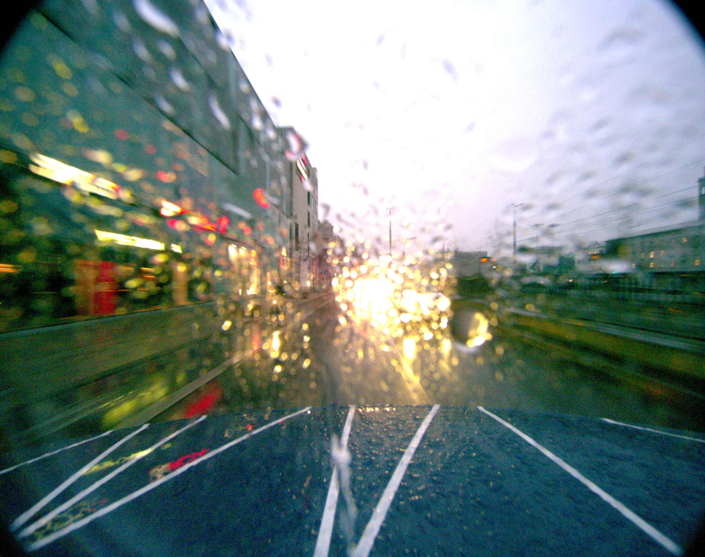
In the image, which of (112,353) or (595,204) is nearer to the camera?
(112,353)

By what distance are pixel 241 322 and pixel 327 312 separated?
3.87 meters

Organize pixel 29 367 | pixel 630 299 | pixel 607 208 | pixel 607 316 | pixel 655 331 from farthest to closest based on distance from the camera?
pixel 607 208, pixel 607 316, pixel 630 299, pixel 655 331, pixel 29 367

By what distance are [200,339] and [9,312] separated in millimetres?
10176

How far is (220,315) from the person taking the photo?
10.8m

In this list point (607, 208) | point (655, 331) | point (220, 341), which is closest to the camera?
point (220, 341)

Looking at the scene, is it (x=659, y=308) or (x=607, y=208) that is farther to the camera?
(x=607, y=208)

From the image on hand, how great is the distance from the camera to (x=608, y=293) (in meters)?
10.2

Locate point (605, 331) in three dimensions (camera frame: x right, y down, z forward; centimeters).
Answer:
(1030, 205, 1013)

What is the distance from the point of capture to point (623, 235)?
10843 millimetres

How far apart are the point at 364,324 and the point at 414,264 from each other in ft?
9.68

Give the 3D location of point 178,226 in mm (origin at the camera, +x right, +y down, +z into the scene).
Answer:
(-8777, -2759, 12404)

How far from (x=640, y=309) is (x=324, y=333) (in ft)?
37.2

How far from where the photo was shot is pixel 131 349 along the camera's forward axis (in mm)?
6115

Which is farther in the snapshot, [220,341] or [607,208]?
[607,208]

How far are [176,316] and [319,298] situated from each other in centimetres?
1853

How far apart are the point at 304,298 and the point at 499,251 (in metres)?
16.9

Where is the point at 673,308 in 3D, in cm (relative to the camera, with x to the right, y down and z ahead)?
(1200, 100, 928)

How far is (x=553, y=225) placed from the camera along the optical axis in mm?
16565

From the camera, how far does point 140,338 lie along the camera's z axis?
23.8 ft

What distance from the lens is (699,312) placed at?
740 centimetres

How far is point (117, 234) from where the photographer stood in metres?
12.7

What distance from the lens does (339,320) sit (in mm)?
10260
